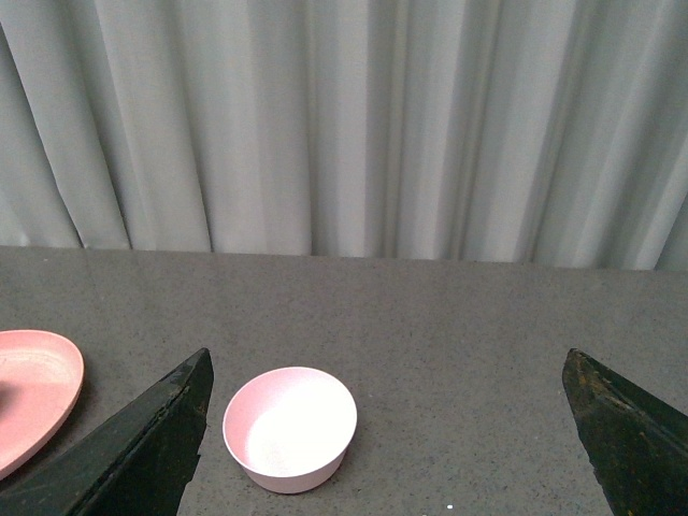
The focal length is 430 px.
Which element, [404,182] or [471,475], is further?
[404,182]

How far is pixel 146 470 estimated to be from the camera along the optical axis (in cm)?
7.3

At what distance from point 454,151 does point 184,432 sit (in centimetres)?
63.4

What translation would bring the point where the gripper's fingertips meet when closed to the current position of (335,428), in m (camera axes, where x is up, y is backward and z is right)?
(-0.139, -0.316, -0.016)

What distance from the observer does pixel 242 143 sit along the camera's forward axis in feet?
2.125

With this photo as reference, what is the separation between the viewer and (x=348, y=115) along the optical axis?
62.2 centimetres

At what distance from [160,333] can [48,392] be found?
13.7 centimetres

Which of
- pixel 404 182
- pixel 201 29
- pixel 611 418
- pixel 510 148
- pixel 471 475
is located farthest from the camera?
pixel 404 182

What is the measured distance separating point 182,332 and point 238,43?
39.3 centimetres

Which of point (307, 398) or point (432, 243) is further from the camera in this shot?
point (432, 243)

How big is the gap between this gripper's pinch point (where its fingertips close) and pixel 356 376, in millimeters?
413

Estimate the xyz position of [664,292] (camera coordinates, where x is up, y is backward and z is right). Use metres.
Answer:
(-0.046, -0.655, 0.495)

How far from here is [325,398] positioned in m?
0.436

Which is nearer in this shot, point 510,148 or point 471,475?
point 471,475

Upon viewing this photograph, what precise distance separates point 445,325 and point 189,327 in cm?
34.6

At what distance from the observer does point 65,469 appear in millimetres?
63

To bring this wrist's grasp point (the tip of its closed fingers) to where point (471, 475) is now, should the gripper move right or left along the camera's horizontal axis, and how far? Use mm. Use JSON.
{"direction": "right", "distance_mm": 108}

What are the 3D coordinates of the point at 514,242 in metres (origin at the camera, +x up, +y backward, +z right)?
(0.035, -0.722, 0.287)

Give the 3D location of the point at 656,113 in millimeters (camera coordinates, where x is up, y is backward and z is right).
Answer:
(216, -611, 450)

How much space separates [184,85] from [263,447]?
50.6 centimetres

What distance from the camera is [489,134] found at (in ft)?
2.182

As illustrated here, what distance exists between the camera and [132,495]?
0.069 metres

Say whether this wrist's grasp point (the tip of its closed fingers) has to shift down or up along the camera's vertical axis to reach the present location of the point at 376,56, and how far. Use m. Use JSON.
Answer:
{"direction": "up", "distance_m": 0.306}

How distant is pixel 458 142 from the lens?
64.8 cm

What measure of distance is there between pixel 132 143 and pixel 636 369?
741 millimetres

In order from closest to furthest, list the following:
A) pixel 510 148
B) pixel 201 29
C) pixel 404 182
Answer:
pixel 201 29 < pixel 510 148 < pixel 404 182

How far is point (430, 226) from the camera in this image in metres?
0.719
